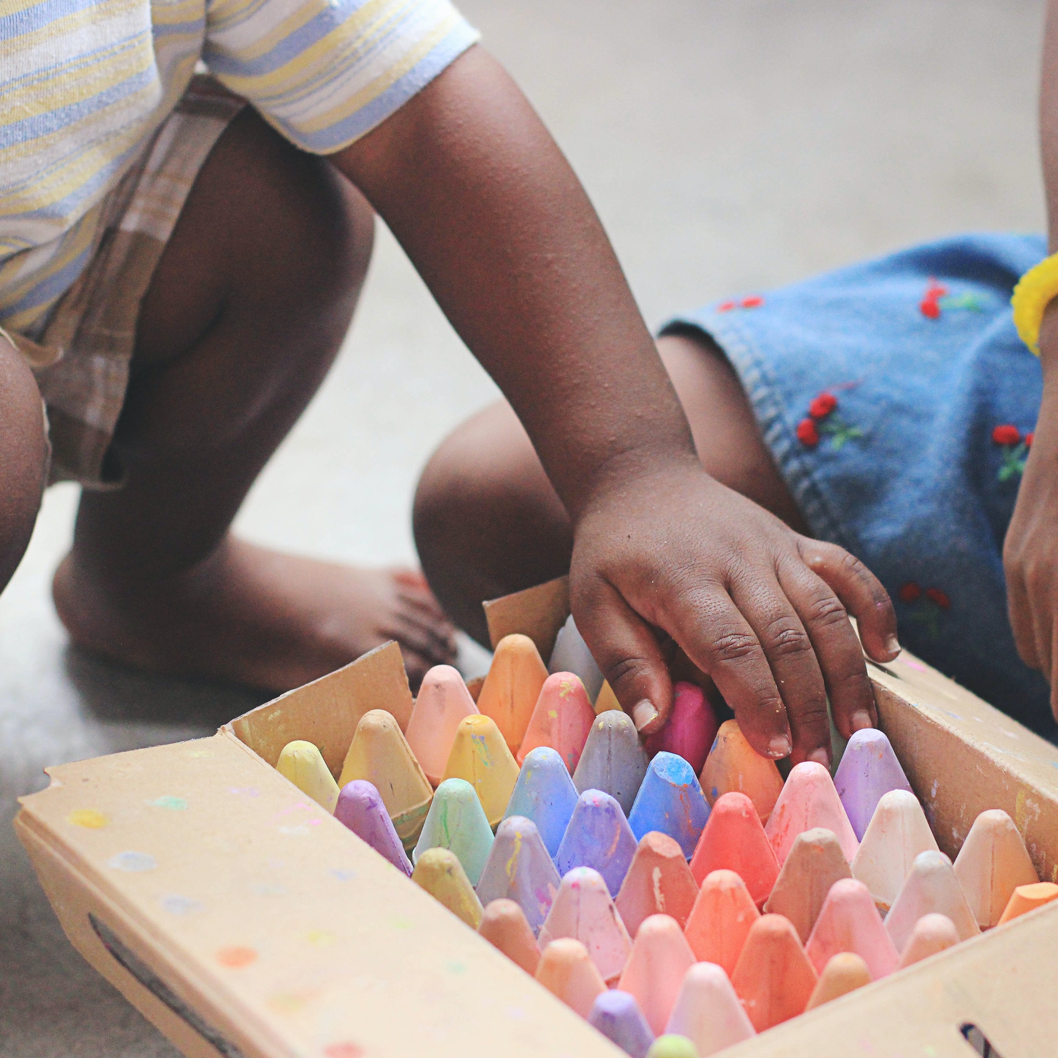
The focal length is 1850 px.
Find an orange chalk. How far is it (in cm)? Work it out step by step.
Position in the image: (389, 772)
Endpoints: (363, 715), (418, 838)
Size in the image = √((418 − 363)² + (838 − 715)²) = 135 px
Actual size ≈ 4.1 cm
Distance from the camera = focal length × actual size / size in the image = 1850 × 4.1 / 135 = 56.2 cm
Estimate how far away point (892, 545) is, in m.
0.693
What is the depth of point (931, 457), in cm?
69.5
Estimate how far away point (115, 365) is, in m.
0.677
